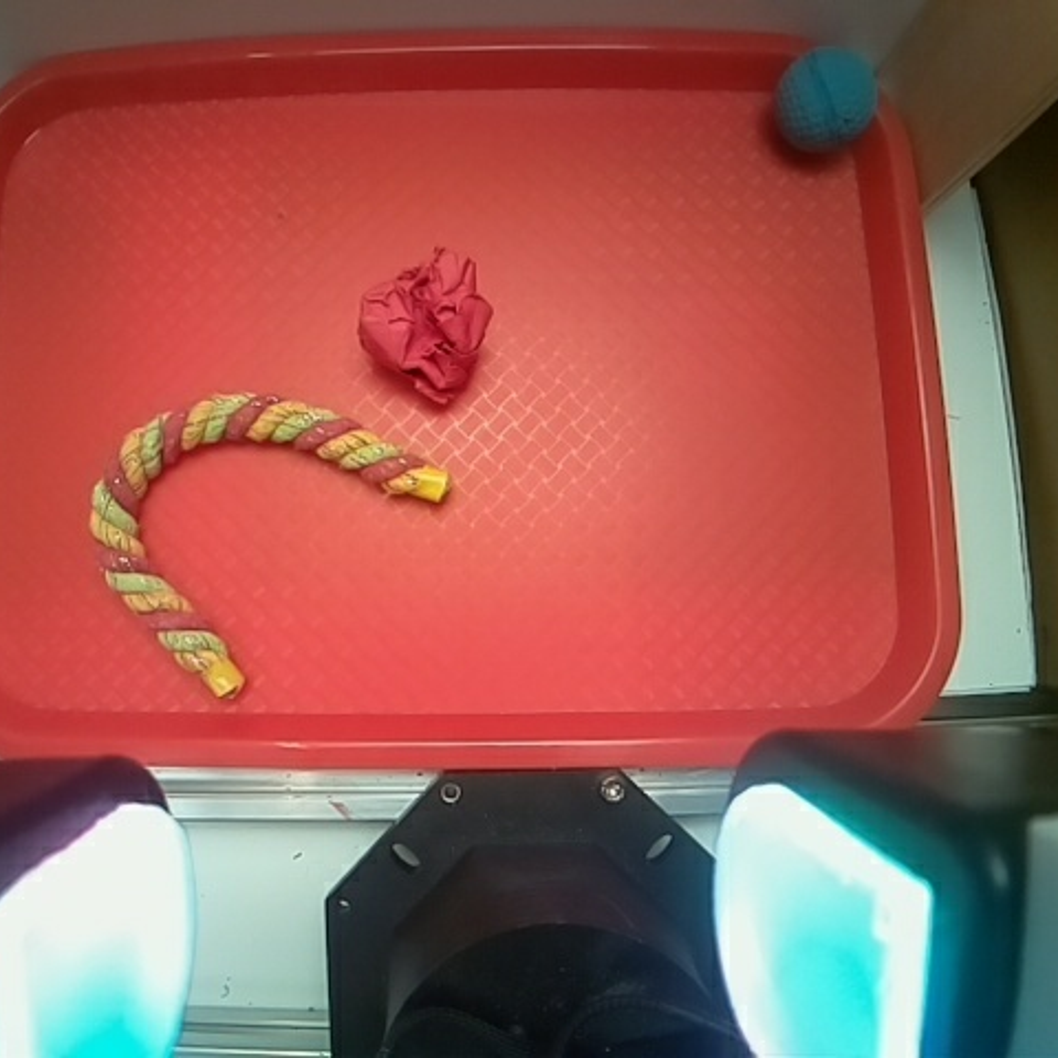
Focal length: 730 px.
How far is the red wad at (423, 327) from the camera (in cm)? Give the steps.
Actual span ~ 4.9 cm
Edge pixels: (394, 373), (468, 258)
Span in pixels = sqrt((468 - 394)**2 + (373 - 258)**2) = 137 px
Distance = focal length * actual span / span in pixels = 730 * 4.9 / 137 = 26.1 cm
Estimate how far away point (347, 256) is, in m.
0.305
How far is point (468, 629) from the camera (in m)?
0.287
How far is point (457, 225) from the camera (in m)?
0.304
